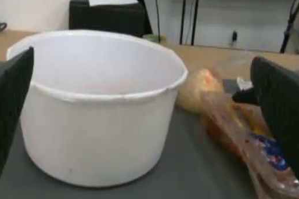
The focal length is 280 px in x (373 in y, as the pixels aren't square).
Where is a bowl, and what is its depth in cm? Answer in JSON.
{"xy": [96, 112], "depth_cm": 25.6}
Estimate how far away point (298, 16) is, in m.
1.995
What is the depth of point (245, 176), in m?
0.334
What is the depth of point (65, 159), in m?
0.280
